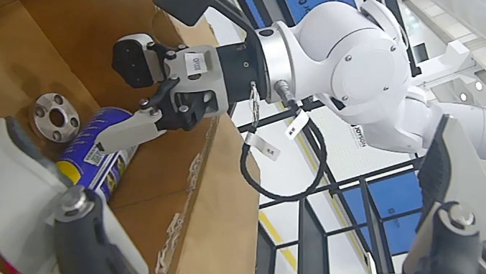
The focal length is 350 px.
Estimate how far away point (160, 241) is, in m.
0.279
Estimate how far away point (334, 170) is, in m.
3.685
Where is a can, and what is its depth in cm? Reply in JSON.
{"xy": [84, 162], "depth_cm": 32.7}
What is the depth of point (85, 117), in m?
0.416
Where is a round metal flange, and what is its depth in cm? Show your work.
Location: (55, 121)
Edges: (40, 134), (70, 103)
Apparent size = √((70 - 40)² + (134 - 103)²) = 43 px
Actual size ≈ 4.5 cm
Distance from the camera = focal length · actual size / apparent size = 350 · 4.5 / 43 = 36.6 cm
